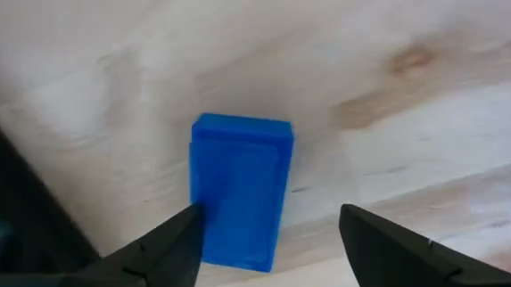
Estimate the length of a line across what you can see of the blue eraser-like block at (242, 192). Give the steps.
Real size ≈ 3.5 cm
Opposite edges: (190, 187), (283, 197)
Size in the image = √((283 − 190)² + (197 − 187)²) = 94 px
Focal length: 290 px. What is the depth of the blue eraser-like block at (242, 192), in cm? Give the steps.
Distance = focal length × real size / size in the image = 290 × 3.5 / 94 = 10.8 cm
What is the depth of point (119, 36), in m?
0.10
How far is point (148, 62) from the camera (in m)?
0.10
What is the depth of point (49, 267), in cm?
12.3
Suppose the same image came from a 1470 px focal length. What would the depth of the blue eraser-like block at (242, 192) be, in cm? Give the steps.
Distance = focal length × real size / size in the image = 1470 × 3.5 / 94 = 54.7 cm
